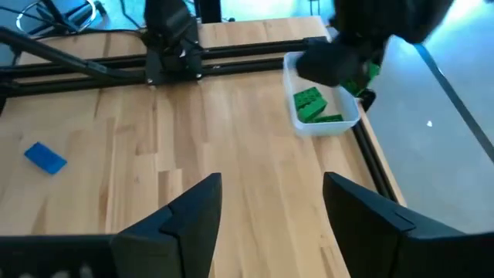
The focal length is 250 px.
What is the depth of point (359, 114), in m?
0.47
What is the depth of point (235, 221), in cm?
44.0
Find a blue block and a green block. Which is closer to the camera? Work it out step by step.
Blue block: at (38, 154), depth ≈ 45.9 cm
Green block: at (307, 96), depth ≈ 54.5 cm
Comparison: 45.9 < 54.5
Closer: blue block
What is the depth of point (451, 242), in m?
0.05
